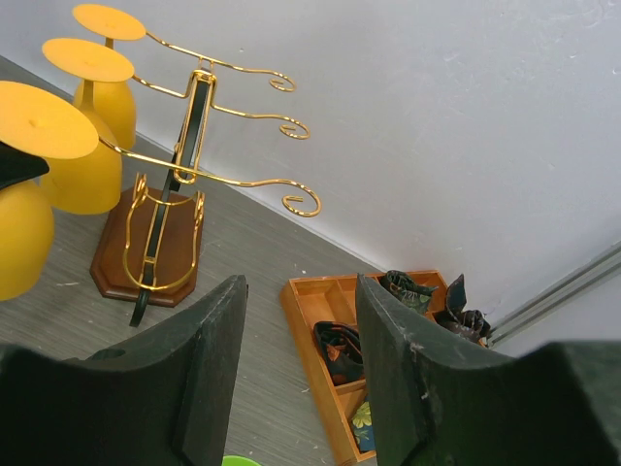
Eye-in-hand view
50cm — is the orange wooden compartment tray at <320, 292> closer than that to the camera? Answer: No.
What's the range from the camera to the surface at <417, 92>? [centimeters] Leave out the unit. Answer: 57.6
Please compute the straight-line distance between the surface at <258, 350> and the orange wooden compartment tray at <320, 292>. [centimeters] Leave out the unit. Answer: 15.5
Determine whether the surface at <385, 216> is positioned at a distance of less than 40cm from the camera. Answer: No.
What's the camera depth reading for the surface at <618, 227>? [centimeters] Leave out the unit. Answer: 61.9
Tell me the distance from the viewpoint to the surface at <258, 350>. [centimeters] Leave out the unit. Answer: 53.7
